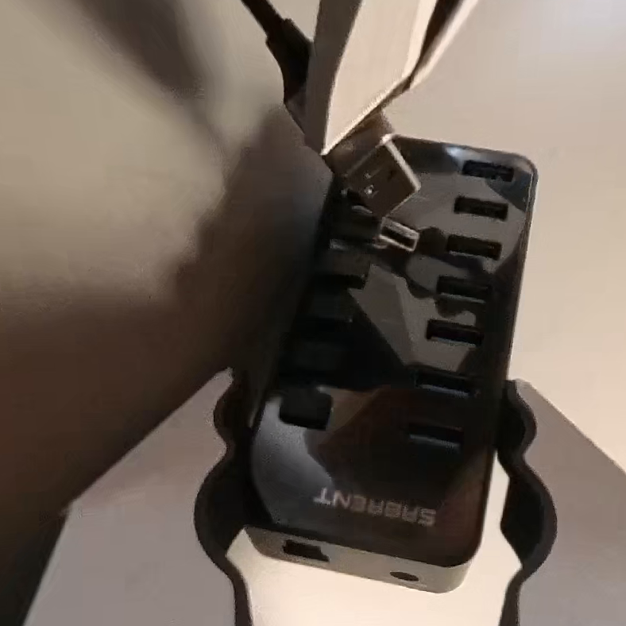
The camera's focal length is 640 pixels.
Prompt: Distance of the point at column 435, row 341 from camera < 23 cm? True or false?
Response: true

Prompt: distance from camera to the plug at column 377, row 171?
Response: 15.3 cm

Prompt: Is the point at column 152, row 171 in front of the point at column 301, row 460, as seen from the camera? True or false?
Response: false

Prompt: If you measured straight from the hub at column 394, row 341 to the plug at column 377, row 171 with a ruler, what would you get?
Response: 3.9 cm

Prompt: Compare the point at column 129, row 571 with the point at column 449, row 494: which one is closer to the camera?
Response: the point at column 129, row 571

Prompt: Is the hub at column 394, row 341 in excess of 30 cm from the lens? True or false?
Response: false

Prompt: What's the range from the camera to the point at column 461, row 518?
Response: 11.4 cm

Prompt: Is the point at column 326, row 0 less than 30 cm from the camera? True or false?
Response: true

